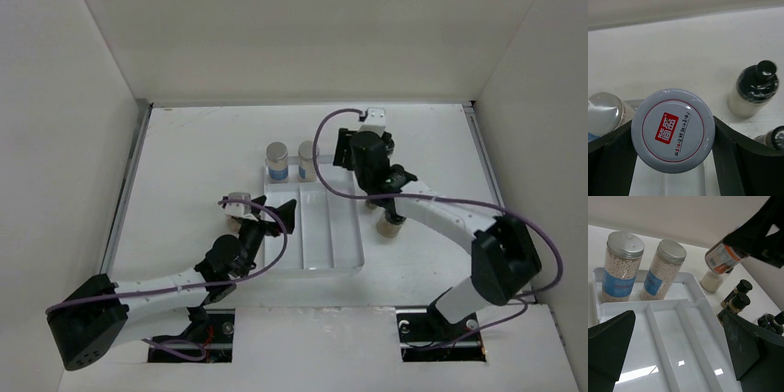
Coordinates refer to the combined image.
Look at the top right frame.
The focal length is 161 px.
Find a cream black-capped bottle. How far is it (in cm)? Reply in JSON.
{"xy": [752, 93], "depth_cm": 23.2}
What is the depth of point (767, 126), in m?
0.32
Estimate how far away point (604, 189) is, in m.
0.08
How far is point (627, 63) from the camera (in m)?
0.42
